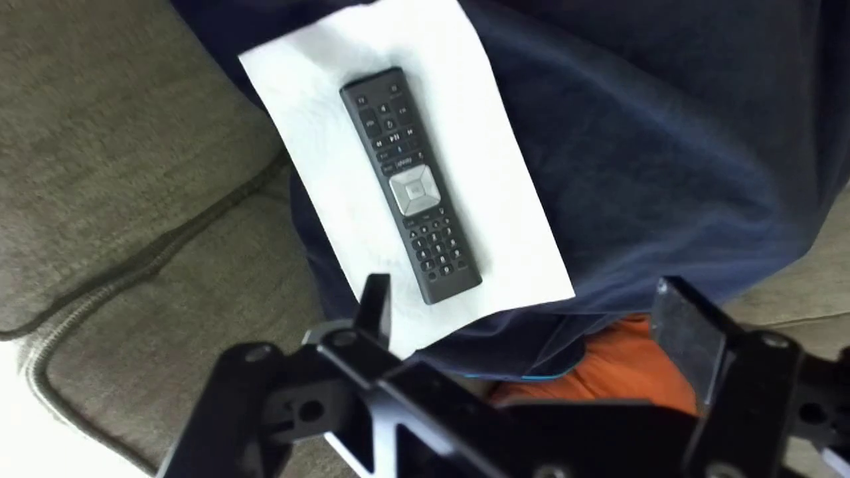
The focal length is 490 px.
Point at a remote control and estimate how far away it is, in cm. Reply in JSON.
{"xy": [415, 189], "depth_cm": 38.6}
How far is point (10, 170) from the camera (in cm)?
30.5
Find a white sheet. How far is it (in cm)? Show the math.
Position in the image: (491, 200)
Edge pixels: (317, 214), (511, 129)
Size in the image = √((511 - 317)² + (214 - 129)²) = 212 px
True size ≈ 17.0 cm
Distance = focal length · true size / size in the image = 490 · 17.0 / 212 = 39.3 cm
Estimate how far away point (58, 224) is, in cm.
33.5
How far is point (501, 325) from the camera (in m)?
0.473
